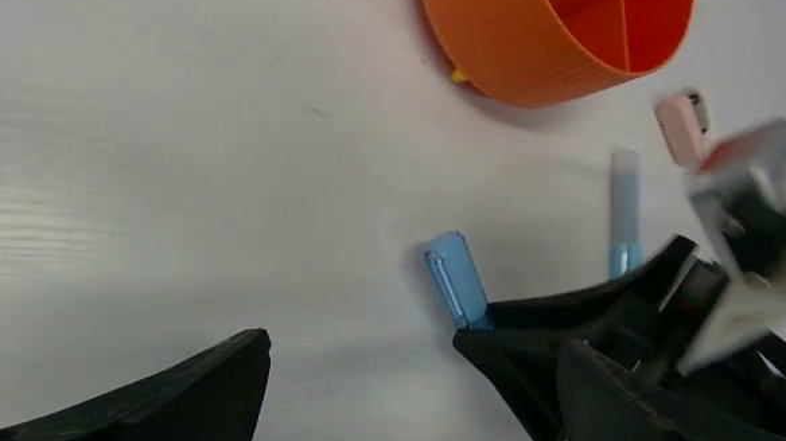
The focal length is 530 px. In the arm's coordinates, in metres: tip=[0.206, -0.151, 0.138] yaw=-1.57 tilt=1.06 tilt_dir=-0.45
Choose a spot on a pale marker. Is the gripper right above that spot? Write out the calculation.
Pale marker: at (623, 229)
Going straight down, the gripper lands at: (251, 325)
Error right in the image ≈ 0.276 m
Error up in the image ≈ 0.067 m
Image right, in the arm's axes = (cos(yaw), sin(yaw)) = (cos(-1.57), sin(-1.57)) = (0.001, -1.000)
Image up, in the arm's axes = (-sin(yaw), cos(yaw)) = (1.000, 0.001)
Move = error right * image right + error up * image up = 0.276 * (0.001, -1.000) + 0.067 * (1.000, 0.001) = (0.067, -0.276) m
New position = tip + move = (0.206, -0.151) + (0.067, -0.276) = (0.273, -0.427) m
Distance to move = sqrt(0.067^2 + (-0.276)^2) = 0.284 m
Lined up (within 0.02 m)? 0.284 >= 0.02, so no
